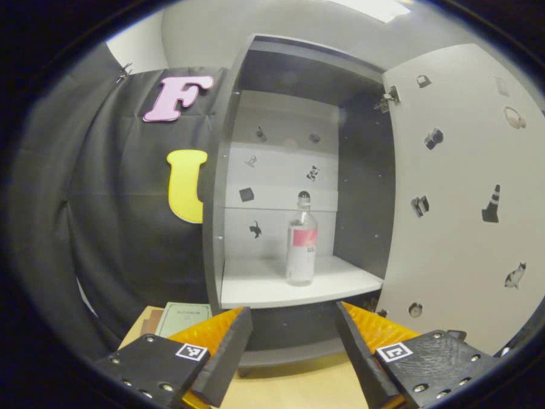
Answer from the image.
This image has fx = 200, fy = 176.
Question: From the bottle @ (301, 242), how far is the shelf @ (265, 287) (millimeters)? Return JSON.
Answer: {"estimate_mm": 131}

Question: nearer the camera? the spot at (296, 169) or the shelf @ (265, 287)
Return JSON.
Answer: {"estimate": "shelf @ (265, 287)"}

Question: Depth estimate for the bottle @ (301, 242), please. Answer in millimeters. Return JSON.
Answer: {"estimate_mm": 366}

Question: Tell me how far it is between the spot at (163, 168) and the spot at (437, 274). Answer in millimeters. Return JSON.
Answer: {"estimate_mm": 891}

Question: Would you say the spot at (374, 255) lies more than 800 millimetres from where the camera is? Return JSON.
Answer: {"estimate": false}

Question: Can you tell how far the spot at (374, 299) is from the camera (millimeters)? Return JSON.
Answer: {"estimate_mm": 369}

